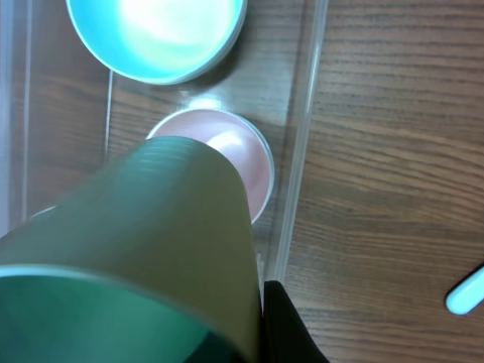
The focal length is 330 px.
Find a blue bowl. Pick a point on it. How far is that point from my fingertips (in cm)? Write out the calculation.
Where the fingertips would meet: at (253, 300), depth ≈ 9.5 cm
Blue bowl: at (159, 39), depth ≈ 25.5 cm
Forward = object depth − fingertip depth = 25.5 − 9.5 = 16.0 cm
Right of the fingertips ≈ -7.4 cm
Down from the fingertips ≈ -14.5 cm
Distance = √(forward² + right² + down²) = √(16.0² + (-7.4)² + (-14.5)²) = 22.8 cm
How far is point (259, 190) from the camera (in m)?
0.28
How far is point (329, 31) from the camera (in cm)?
26.4
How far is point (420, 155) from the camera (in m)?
0.27
